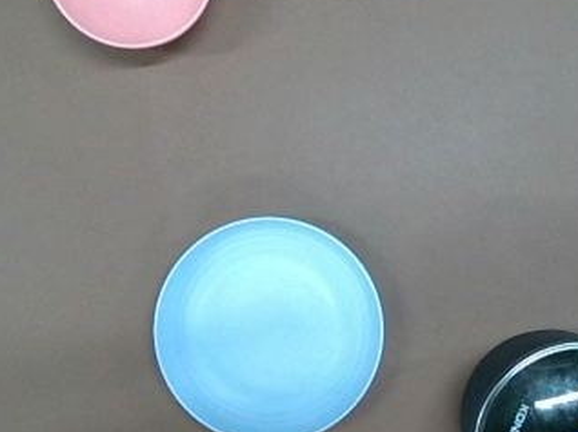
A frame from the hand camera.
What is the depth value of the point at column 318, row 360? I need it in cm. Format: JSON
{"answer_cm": 62.3}

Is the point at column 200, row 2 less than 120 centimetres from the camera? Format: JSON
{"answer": true}

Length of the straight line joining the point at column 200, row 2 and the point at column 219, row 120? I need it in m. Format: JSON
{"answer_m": 0.097}

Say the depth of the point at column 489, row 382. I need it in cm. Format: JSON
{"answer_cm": 56.3}

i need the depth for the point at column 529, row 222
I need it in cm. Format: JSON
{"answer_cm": 61.6}

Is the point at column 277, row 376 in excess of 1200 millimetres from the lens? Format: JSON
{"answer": false}

